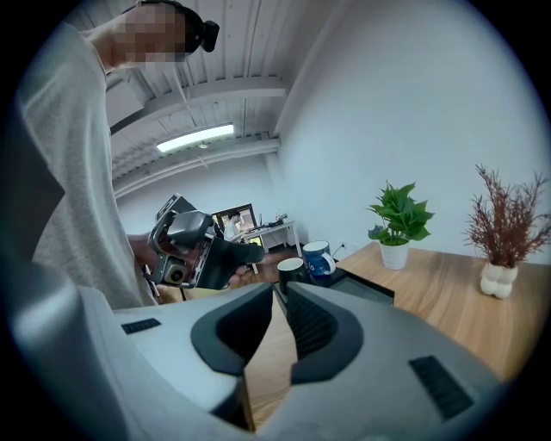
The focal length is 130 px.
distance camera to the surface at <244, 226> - 3.62m.
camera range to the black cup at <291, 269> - 0.31m.
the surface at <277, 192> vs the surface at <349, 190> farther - The surface at <277, 192>.
